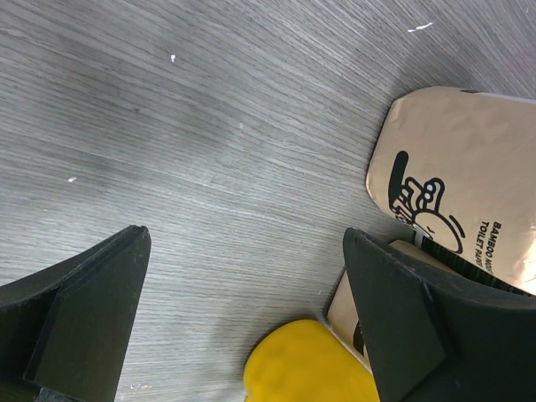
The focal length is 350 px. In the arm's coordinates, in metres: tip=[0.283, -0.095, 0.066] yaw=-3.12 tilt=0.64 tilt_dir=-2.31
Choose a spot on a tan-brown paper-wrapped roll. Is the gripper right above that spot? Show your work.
Tan-brown paper-wrapped roll: pixel (452, 172)
Where the gripper would land: (202, 189)
Error right in the picture: about 0.122 m
Error up in the picture: about 0.010 m
Picture right, in the arm's axes = (cos(yaw), sin(yaw)) = (cos(-3.12), sin(-3.12)) = (-1.000, -0.022)
Picture up, in the arm's axes = (-sin(yaw), cos(yaw)) = (0.022, -1.000)
Move = error right * picture right + error up * picture up = 0.122 * (-1.000, -0.022) + 0.010 * (0.022, -1.000) = (-0.122, -0.013) m
Goal = tip + move = (0.283, -0.095) + (-0.122, -0.013) = (0.161, -0.108) m
Distance to move = sqrt((-0.122)^2 + (-0.013)^2) = 0.123 m
Lined up (within 0.02 m)? 0.123 >= 0.02, so no
